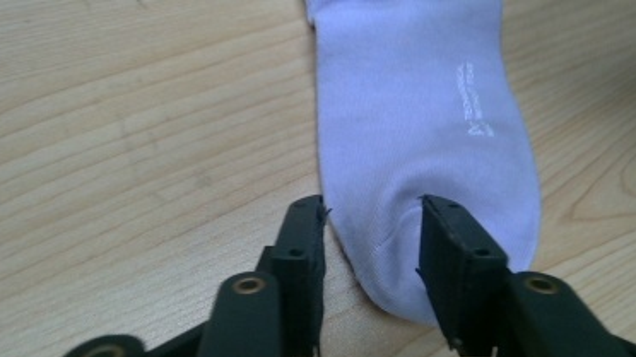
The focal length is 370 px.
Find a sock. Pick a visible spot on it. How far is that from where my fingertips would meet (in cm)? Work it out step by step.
Where the fingertips would meet: at (366, 229), depth ~ 11.4 cm
Sock: at (421, 132), depth ~ 12.9 cm
Forward = object depth - fingertip depth = 12.9 - 11.4 = 1.5 cm
Right of the fingertips ~ 2.0 cm
Down from the fingertips ~ -3.3 cm
Straight-line distance = sqrt(forward**2 + right**2 + down**2) = sqrt(1.5**2 + 2.0**2 + (-3.3)**2) = 4.1 cm
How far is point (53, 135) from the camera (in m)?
0.135
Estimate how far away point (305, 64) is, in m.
0.157
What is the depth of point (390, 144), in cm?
13.2
